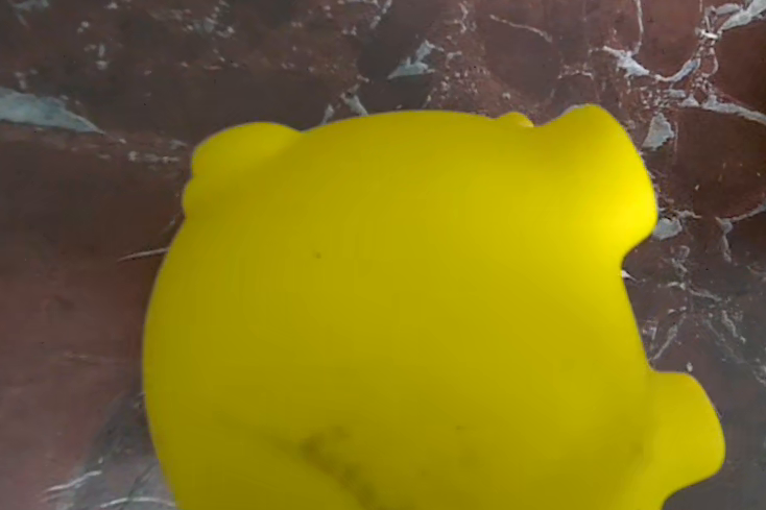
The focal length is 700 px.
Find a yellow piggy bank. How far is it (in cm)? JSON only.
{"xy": [403, 392], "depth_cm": 11.2}
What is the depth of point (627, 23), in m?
0.242
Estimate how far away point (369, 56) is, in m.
0.205
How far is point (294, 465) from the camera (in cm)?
11.0
